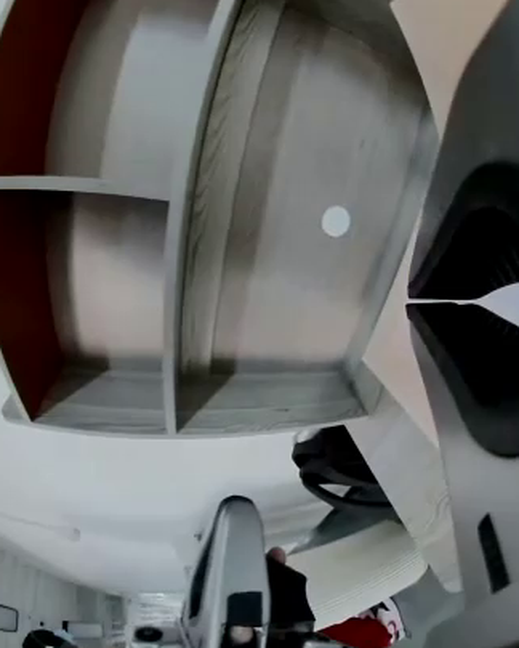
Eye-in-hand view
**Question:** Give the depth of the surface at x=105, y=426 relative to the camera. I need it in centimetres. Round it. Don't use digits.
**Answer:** thirty-one centimetres

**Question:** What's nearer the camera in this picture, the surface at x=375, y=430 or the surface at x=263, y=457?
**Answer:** the surface at x=375, y=430

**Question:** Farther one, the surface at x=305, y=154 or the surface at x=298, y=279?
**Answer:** the surface at x=298, y=279

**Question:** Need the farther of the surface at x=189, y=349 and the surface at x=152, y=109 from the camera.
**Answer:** the surface at x=189, y=349

